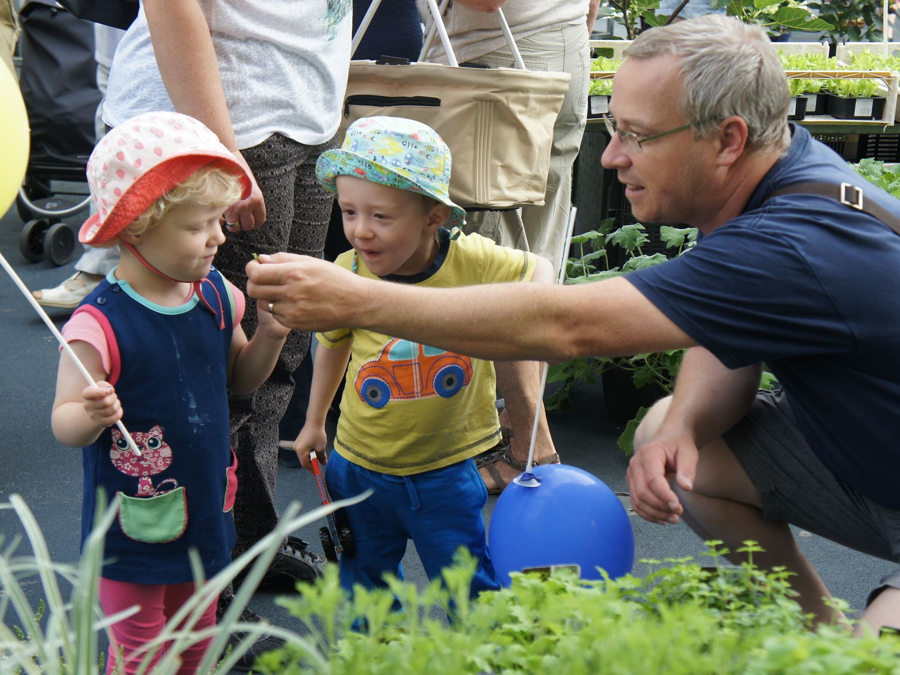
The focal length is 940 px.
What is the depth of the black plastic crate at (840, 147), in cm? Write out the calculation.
Endpoints: (814, 137), (859, 139)
True size ≈ 21.5 cm
Size in pixels = √((859 - 814)² + (139 - 137)²) = 45 px
Distance from the camera = focal length × true size / size in pixels = 940 × 21.5 / 45 = 449.1 cm
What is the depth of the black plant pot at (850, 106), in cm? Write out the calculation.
Endpoints: (828, 106), (883, 108)
True size ≈ 25.0 cm
Size in pixels = √((883 - 828)² + (108 - 106)²) = 55 px
Distance from the camera = focal length × true size / size in pixels = 940 × 25.0 / 55 = 427.3 cm
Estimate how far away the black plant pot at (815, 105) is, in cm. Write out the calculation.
Endpoints: (806, 104), (828, 104)
True size ≈ 10.5 cm
Size in pixels = 828 - 806 = 22 px
Distance from the camera = focal length × true size / size in pixels = 940 × 10.5 / 22 = 448.6 cm
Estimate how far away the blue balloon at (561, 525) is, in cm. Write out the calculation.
Endpoints: (488, 530), (633, 530)
True size ≈ 29.1 cm
Size in pixels = 633 - 488 = 145 px
Distance from the camera = focal length × true size / size in pixels = 940 × 29.1 / 145 = 188.6 cm
